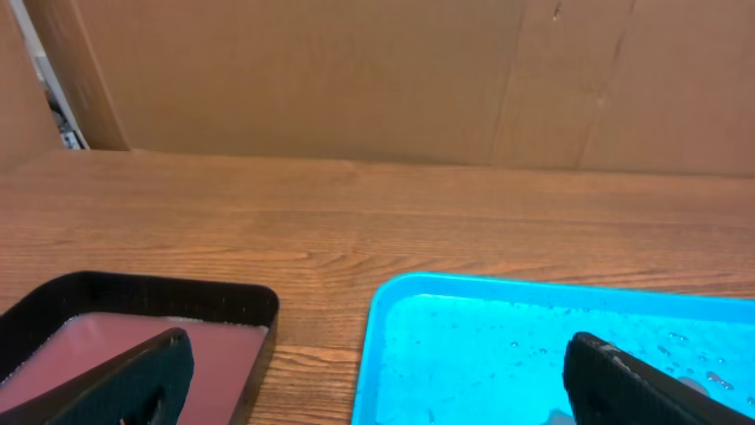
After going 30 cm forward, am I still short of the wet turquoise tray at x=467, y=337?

No

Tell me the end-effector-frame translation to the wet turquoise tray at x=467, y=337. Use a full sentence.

The gripper should go 7.2 cm to the right, 15.3 cm down and 16.2 cm forward.

